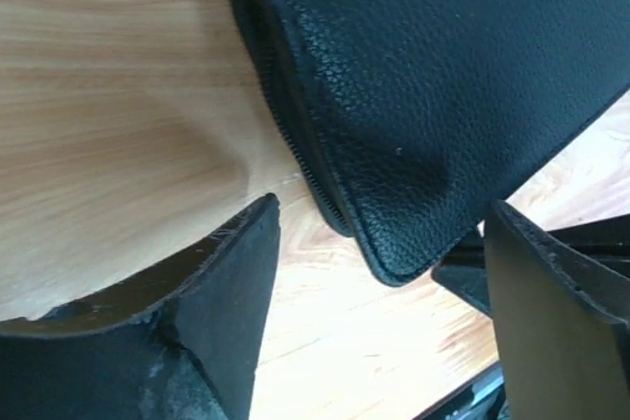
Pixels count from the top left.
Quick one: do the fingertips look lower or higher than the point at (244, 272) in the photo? higher
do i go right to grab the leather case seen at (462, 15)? yep
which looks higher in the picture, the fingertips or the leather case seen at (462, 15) the leather case seen at (462, 15)
